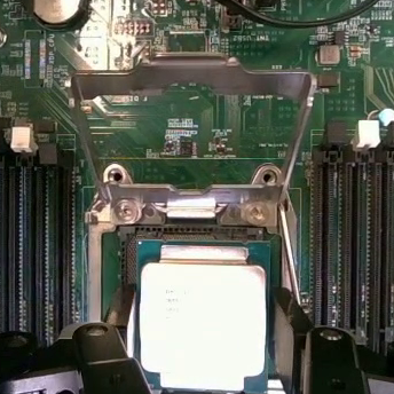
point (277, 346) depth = 5 inches
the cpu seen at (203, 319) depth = 6 inches
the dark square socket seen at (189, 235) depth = 6 inches
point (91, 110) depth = 7 inches
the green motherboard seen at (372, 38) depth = 6 inches
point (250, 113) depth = 7 inches
